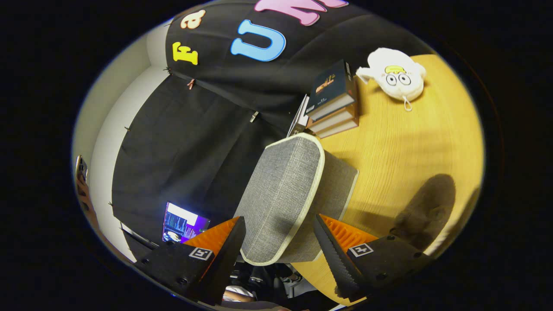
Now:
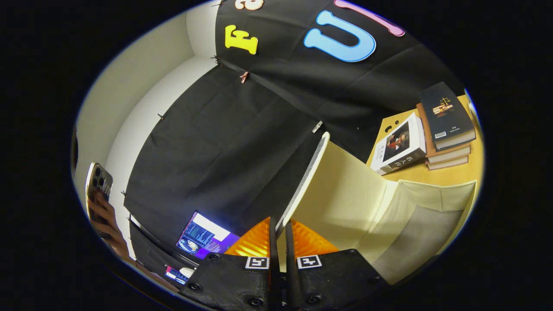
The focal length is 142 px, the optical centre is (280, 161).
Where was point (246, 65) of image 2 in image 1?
[191, 74]
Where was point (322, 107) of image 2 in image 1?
[256, 100]
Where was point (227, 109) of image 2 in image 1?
[179, 114]
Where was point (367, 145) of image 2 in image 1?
hidden
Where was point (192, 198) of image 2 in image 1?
[163, 193]
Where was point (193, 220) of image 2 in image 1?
[168, 210]
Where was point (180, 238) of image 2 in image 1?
[163, 231]
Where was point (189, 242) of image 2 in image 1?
[170, 233]
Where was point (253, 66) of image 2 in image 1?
[197, 73]
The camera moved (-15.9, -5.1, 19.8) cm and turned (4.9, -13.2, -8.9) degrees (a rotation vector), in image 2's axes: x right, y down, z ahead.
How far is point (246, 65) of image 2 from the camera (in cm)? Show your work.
Match in image 1: (191, 74)
Lens distortion: too large to triangulate
Depth by eye ≈ 89.2 cm
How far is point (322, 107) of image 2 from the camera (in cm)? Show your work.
Match in image 1: (256, 100)
Lens distortion: too large to triangulate
Depth by eye ≈ 85.8 cm
